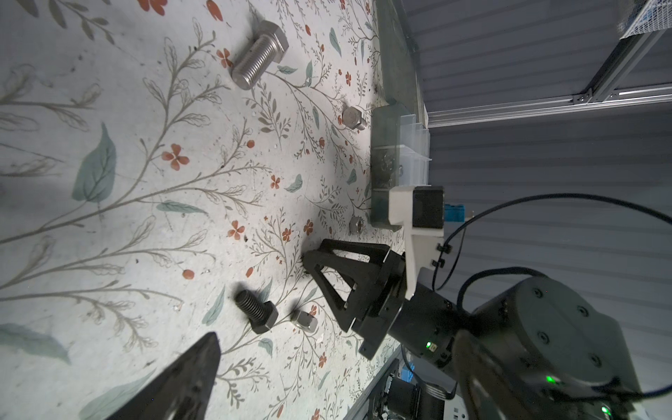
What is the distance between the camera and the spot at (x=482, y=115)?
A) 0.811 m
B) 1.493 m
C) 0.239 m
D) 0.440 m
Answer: A
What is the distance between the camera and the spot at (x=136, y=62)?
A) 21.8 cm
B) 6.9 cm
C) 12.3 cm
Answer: C
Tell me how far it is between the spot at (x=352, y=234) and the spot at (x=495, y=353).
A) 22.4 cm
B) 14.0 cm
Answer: A
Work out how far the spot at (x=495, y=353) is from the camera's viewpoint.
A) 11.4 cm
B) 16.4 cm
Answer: B
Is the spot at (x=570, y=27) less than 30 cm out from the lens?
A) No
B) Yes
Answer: A
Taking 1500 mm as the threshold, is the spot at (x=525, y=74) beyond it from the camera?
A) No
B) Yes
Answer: A
